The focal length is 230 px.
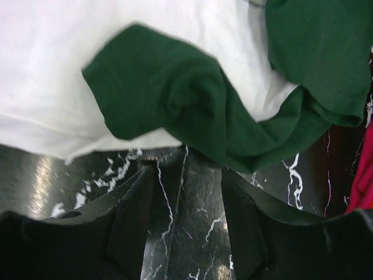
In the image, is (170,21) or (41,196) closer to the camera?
(41,196)

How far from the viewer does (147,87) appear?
0.18 m

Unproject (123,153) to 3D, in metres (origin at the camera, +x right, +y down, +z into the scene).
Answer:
(-0.057, 0.012, 0.208)

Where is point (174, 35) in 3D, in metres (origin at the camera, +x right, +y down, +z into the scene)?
(-0.011, -0.102, 0.224)

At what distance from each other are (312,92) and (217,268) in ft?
0.65

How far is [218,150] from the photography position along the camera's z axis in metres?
0.19

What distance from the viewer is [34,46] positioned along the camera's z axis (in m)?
0.19

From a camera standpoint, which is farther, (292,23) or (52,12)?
(292,23)

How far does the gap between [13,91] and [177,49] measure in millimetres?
136

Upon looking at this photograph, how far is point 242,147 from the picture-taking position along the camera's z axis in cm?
20.4

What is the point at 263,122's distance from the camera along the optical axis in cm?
21.8

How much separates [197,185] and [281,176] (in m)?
0.10

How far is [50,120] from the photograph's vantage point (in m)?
0.19

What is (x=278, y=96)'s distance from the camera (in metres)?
0.24

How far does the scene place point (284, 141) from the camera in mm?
228

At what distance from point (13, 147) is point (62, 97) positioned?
5.6 cm
